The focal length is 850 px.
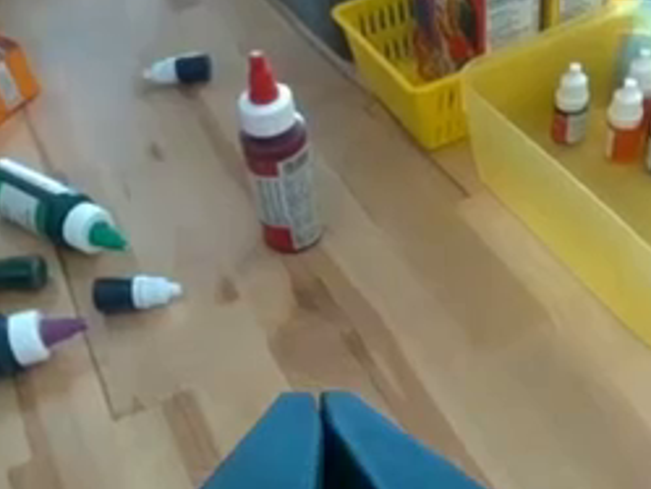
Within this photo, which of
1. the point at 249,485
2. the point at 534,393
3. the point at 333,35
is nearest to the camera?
the point at 249,485

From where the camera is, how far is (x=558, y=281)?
17.47 inches

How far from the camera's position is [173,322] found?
45.5 centimetres

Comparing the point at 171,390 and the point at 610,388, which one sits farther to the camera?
the point at 171,390

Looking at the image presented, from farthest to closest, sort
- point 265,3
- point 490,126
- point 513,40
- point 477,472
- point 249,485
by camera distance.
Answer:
point 265,3
point 513,40
point 490,126
point 477,472
point 249,485

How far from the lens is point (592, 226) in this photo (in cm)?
40.1

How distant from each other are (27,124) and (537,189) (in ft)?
1.214

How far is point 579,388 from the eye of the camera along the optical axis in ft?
1.305

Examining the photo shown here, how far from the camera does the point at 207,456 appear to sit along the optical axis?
0.393 metres

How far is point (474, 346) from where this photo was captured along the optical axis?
1.383 ft

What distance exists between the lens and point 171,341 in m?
0.446

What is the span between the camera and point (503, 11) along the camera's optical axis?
48.1 centimetres

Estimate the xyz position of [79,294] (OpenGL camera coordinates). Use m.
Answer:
(-0.142, -0.029, -0.479)

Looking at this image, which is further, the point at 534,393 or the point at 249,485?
the point at 534,393

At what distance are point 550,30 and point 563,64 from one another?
2.1 cm

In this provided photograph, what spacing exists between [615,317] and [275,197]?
0.180 metres

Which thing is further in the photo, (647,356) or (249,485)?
(647,356)

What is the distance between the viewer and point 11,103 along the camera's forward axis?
615mm

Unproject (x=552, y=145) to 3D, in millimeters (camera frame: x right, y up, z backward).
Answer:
(132, 57, -513)

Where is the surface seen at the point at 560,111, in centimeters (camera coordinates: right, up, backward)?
(13.2, 7.5, -49.9)

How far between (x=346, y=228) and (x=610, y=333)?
154 millimetres

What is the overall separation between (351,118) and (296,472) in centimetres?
49.3

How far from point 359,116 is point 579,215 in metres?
0.195
